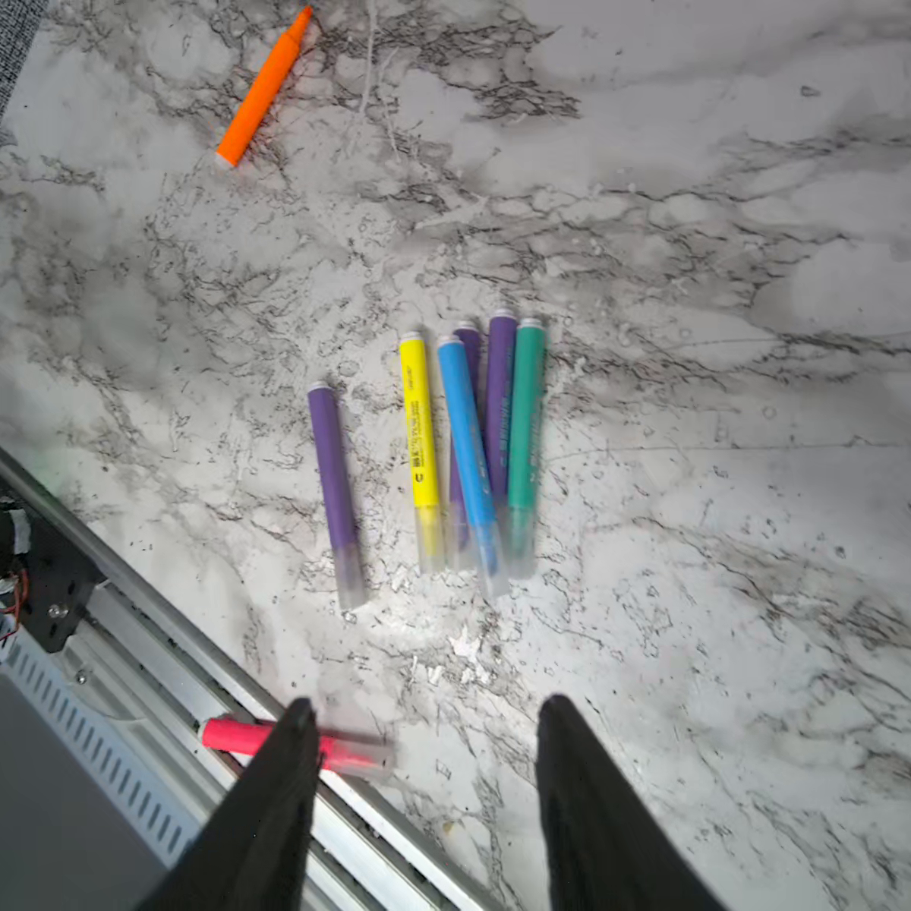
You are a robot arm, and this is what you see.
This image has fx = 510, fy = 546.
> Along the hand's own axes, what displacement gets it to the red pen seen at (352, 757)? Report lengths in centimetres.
4.9cm left, 20.2cm down and 12.9cm forward.
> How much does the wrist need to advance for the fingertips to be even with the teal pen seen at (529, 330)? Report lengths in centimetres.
21.5cm.
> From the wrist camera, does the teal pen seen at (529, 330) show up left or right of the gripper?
Right.
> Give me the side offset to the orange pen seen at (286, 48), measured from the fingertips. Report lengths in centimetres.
10.9cm left.
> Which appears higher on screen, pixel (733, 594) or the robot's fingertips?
Pixel (733, 594).
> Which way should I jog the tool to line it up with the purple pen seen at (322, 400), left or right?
Left.
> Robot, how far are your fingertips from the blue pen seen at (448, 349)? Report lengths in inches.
8.2in.
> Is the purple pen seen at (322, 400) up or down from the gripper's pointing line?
Down.
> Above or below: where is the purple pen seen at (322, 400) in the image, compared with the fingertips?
Above.
